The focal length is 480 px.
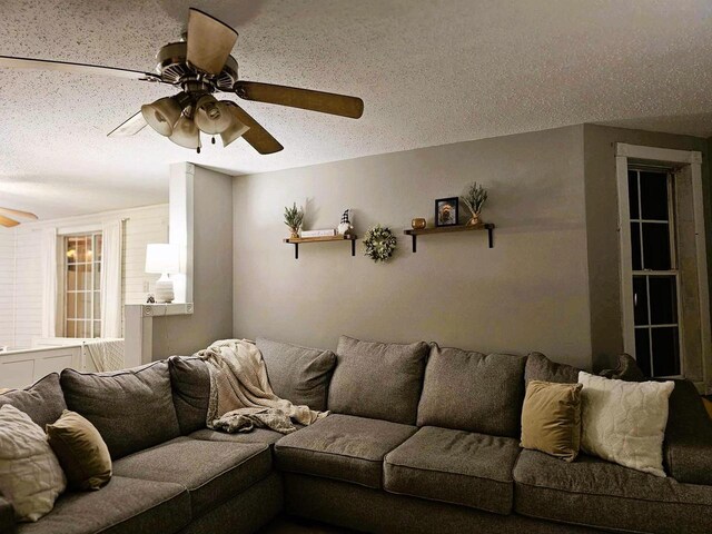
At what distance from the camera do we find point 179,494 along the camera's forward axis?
2.27m

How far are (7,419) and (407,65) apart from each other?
2525 millimetres

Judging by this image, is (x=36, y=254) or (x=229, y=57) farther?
(x=36, y=254)

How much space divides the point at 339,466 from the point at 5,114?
9.73 feet

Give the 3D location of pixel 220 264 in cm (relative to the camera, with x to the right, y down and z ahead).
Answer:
(-129, -3, 455)

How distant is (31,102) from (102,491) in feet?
7.20

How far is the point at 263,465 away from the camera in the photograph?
9.34 ft

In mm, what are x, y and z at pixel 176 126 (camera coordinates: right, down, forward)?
(-755, -592, 2004)

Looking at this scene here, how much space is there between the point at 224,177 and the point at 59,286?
403 cm

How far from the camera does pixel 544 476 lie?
238 cm

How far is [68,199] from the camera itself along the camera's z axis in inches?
224

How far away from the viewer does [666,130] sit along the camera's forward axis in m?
3.45

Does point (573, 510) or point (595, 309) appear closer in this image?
point (573, 510)

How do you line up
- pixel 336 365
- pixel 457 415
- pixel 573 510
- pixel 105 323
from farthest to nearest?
pixel 105 323, pixel 336 365, pixel 457 415, pixel 573 510

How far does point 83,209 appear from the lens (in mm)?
6344

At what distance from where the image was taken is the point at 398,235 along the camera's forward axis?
3.93 m

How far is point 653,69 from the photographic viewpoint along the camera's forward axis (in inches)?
97.7

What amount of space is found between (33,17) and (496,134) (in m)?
2.83

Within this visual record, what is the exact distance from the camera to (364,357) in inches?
144

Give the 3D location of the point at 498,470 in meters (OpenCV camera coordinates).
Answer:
(0.74, 1.05, 2.47)

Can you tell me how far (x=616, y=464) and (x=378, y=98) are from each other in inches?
93.9

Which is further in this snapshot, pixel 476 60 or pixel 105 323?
pixel 105 323

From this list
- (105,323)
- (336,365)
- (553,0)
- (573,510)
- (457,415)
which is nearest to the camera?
(553,0)
